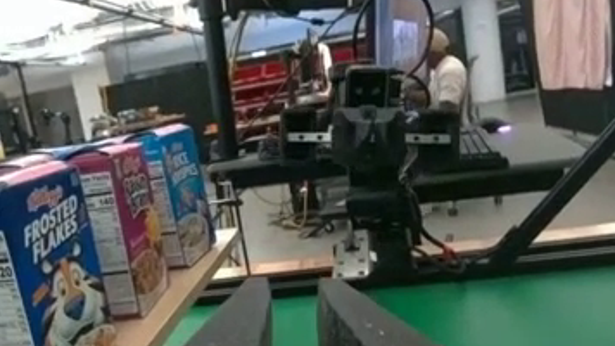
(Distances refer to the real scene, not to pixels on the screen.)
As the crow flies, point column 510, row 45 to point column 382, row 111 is 517 cm.
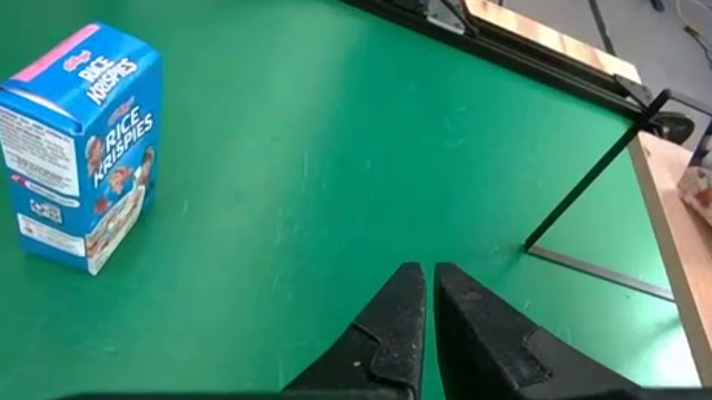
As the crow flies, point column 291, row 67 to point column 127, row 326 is 30 cm.
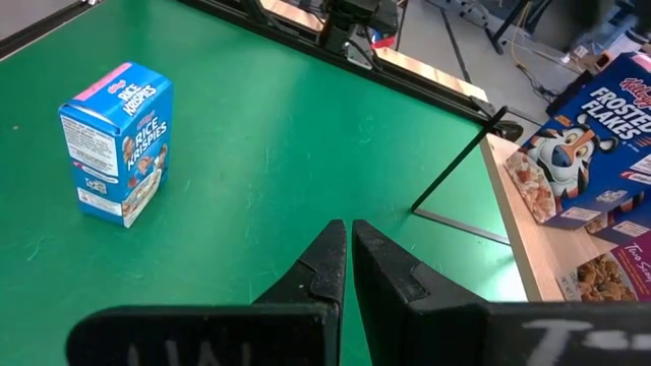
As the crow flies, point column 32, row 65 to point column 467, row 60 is 352 cm.
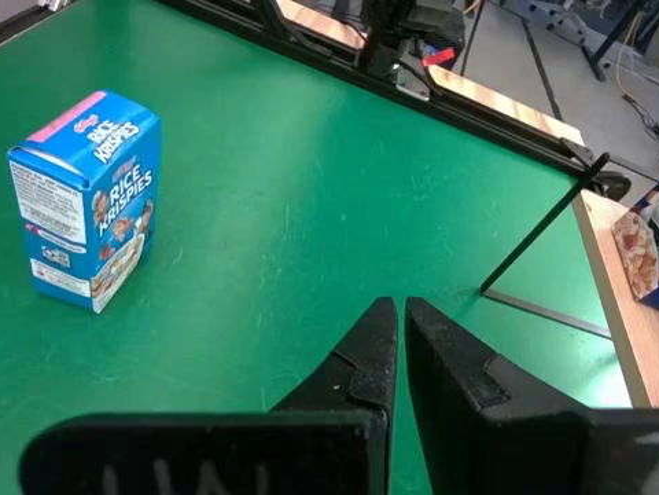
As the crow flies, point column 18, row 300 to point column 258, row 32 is 46 cm.
